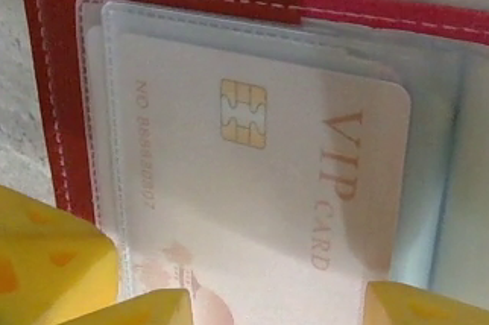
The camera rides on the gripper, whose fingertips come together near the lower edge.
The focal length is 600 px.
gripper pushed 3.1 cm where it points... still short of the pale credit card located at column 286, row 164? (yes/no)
no

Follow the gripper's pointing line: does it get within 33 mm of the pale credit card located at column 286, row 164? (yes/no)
yes

